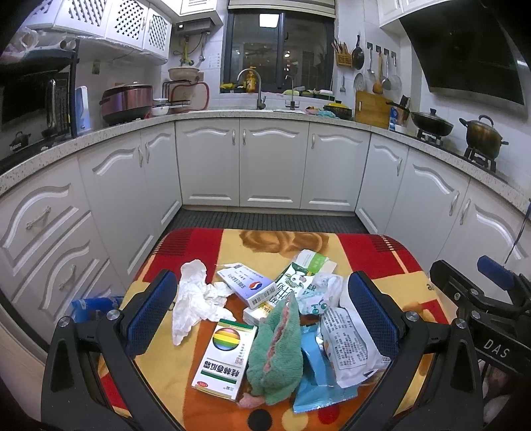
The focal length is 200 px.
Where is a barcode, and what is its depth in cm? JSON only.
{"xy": [262, 296], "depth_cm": 24.8}
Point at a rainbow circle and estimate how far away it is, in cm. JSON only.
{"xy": [226, 356], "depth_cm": 19.2}
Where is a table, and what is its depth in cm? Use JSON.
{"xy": [382, 255], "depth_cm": 39.7}
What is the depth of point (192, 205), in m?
1.55
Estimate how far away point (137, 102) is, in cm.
84.5
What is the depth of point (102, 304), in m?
0.52
